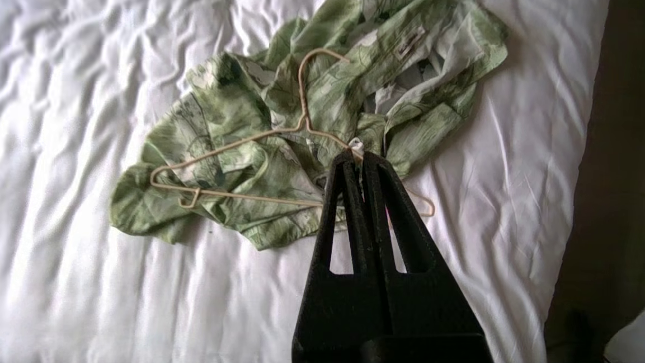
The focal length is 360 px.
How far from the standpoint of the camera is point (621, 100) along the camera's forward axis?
3.862ft

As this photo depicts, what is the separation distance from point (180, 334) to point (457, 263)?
0.428 meters

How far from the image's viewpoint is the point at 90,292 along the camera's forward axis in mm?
539

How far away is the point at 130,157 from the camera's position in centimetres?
54.0

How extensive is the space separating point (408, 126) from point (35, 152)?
54.8 cm

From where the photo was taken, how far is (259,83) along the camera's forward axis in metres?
0.497

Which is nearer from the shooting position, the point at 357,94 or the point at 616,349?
the point at 357,94

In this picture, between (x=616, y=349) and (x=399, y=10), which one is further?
(x=616, y=349)

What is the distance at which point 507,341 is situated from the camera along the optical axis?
534 millimetres

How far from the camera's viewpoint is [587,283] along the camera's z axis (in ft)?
3.717

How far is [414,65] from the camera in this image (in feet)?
1.661

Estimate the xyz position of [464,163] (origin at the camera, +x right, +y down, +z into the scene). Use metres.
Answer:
(0.214, -0.028, 0.533)

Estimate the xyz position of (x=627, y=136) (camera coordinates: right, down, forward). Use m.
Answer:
(1.036, -0.153, 1.168)

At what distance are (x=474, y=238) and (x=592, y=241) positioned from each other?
0.906 meters

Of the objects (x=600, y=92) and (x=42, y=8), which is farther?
(x=600, y=92)

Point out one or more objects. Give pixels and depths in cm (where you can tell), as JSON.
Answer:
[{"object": "light green shirt", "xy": [225, 113], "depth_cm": 50.5}, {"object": "bed", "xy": [57, 254], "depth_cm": 53.8}, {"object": "cream wire hanger", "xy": [242, 195]}]

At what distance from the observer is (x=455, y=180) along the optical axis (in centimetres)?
53.3

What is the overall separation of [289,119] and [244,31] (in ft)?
0.529
